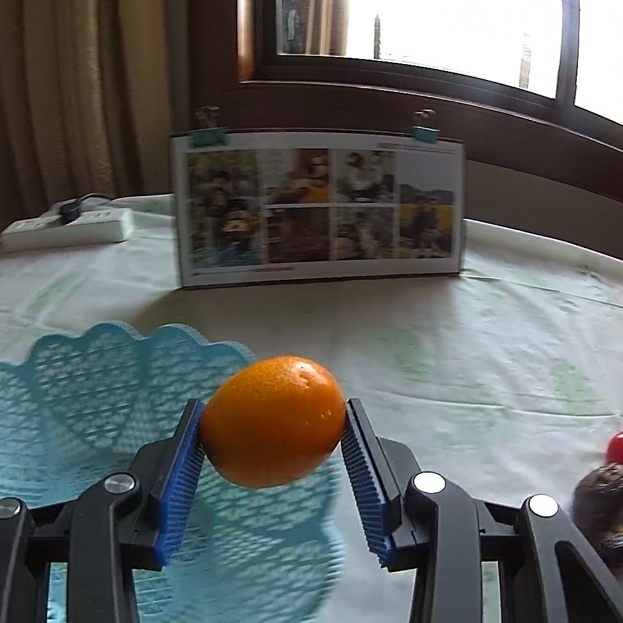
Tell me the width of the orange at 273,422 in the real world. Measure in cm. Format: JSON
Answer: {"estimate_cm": 4.2}
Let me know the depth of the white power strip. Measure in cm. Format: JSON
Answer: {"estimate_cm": 44.1}
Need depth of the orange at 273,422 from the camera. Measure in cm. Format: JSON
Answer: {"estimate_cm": 9.9}
